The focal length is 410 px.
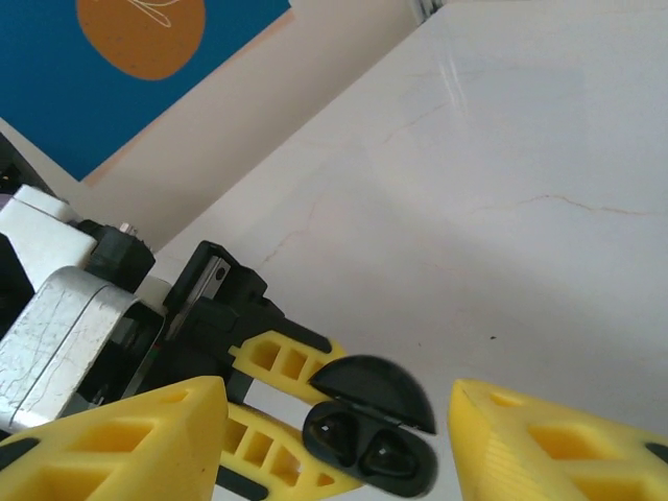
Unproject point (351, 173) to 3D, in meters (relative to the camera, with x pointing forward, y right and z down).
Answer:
(0.504, 0.025, -0.092)

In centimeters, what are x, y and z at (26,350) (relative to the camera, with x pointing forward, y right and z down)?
(10.1, -7.6, 2.5)

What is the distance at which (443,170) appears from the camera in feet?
1.410

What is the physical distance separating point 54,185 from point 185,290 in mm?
509

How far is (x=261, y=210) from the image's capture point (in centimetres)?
54.7

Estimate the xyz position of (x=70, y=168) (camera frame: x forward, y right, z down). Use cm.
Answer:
(56.2, -36.1, -11.1)

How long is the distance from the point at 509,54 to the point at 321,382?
512 mm

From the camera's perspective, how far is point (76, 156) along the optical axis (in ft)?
1.836

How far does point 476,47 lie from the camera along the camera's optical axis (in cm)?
54.8

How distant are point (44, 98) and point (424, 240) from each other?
0.504 meters

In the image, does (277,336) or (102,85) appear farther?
(102,85)

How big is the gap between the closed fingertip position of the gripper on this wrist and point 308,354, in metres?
0.068

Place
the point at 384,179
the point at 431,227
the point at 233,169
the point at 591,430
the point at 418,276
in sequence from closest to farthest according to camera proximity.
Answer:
the point at 591,430
the point at 418,276
the point at 431,227
the point at 384,179
the point at 233,169

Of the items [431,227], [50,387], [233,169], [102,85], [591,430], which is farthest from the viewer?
[233,169]

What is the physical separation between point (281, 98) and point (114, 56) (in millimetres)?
250

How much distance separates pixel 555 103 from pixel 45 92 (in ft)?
1.968

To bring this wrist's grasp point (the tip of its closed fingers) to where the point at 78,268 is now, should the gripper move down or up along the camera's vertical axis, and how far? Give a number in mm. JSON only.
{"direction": "up", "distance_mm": 29}

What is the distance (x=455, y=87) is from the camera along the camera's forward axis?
513mm

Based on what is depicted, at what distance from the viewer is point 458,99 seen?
1.623 feet

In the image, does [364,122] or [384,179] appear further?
[364,122]

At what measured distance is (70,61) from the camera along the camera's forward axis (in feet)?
1.678

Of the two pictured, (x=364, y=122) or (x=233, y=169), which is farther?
(x=233, y=169)

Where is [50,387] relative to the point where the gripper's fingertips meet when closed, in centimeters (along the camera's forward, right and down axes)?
(0.6, -7.1, 0.0)

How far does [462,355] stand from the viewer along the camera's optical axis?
299 mm

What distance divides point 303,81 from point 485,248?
477mm

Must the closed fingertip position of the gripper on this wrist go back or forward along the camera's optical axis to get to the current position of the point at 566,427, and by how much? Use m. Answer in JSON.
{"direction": "back", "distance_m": 0.025}

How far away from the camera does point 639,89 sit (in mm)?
373
